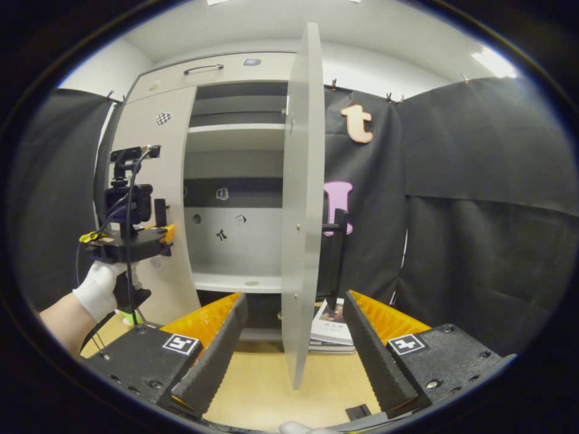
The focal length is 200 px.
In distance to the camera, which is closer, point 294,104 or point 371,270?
point 294,104

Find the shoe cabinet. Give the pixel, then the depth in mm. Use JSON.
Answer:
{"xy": [234, 181], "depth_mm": 719}

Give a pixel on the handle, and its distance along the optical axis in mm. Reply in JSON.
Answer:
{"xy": [161, 211], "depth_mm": 352}

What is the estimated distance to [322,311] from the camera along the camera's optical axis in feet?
2.269

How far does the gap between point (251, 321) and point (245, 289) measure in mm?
253

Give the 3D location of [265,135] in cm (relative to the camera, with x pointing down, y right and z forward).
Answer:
(-24.2, -6.4, 46.2)

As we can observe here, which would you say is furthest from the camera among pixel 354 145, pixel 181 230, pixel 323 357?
pixel 354 145

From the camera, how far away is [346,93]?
2.971 feet

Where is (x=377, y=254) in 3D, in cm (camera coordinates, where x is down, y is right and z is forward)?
(25.4, 52.5, 105.4)

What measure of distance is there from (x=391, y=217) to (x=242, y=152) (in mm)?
889

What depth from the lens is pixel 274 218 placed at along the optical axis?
0.760 metres

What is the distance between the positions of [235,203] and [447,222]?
3.263 feet

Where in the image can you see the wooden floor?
(261, 391)

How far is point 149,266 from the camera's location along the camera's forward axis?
403 millimetres

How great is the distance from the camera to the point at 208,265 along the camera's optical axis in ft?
2.342

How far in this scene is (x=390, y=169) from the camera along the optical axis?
3.201 ft

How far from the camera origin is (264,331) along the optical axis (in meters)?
0.582

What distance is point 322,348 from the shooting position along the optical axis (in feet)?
1.862

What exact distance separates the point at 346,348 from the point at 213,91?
1078mm

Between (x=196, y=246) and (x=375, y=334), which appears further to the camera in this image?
(x=196, y=246)
